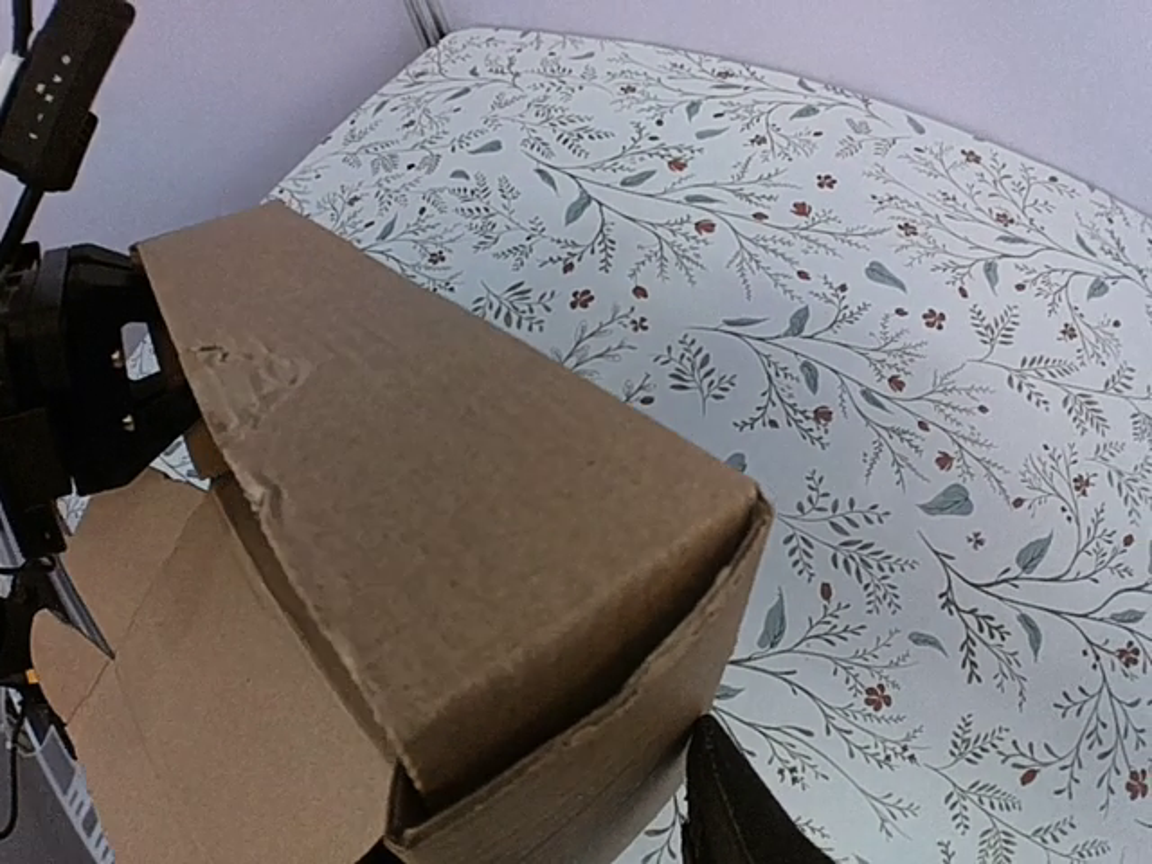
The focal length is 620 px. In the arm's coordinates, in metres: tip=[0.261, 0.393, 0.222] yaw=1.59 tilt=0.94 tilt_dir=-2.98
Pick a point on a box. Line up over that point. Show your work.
Box: pixel (438, 621)
Spot straight below the gripper: (669, 732)
Offset right in the picture ≈ -0.003 m
Offset up in the picture ≈ 0.012 m
Picture right, in the arm's axes = (cos(yaw), sin(yaw)) = (cos(1.59), sin(1.59)) = (-0.019, 1.000)
Picture up, in the arm's axes = (-sin(yaw), cos(yaw)) = (-1.000, -0.019)
Move = offset right * picture right + offset up * picture up = -0.003 * (-0.019, 1.000) + 0.012 * (-1.000, -0.019) = (-0.012, -0.003) m
New position = tip + move = (0.261, 0.393) + (-0.012, -0.003) = (0.249, 0.390) m
Distance to move = sqrt((-0.012)^2 + (-0.003)^2) = 0.012 m
Already lined up (within 0.02 m)? 0.012 < 0.02, so yes
